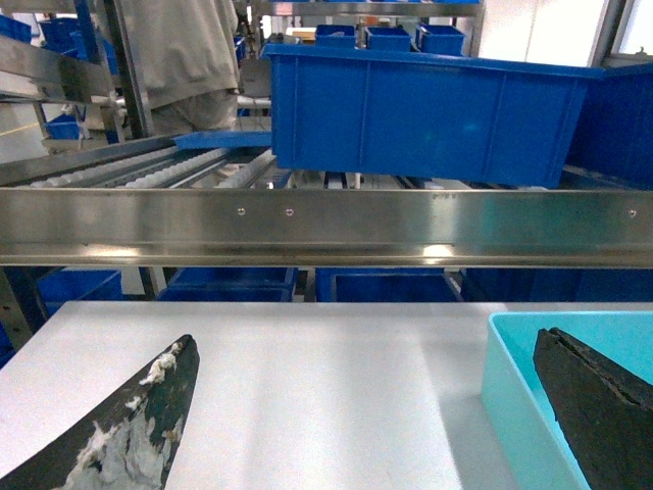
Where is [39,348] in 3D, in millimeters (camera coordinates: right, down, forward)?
(-357, 116, 512)

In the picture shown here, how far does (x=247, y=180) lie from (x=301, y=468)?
0.452 m

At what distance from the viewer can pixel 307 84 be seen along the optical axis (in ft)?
1.926

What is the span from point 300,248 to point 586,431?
16.45 inches

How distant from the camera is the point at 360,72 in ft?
1.887

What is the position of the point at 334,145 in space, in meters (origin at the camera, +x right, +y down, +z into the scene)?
(0.005, -0.164, 0.622)

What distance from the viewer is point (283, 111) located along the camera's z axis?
60.9 cm

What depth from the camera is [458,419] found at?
1.362 ft

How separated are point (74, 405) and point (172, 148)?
29.53 inches

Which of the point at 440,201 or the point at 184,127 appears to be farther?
the point at 184,127

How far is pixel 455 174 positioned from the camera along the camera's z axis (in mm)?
634

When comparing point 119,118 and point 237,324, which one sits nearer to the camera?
point 237,324

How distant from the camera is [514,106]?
0.590 m

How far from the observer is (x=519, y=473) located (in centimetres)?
35.2

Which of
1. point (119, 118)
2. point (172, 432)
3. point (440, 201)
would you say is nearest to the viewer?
point (172, 432)

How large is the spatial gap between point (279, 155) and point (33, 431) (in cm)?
44.8

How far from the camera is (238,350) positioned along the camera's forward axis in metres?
0.507

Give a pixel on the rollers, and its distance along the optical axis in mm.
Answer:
[156, 177], 746 mm
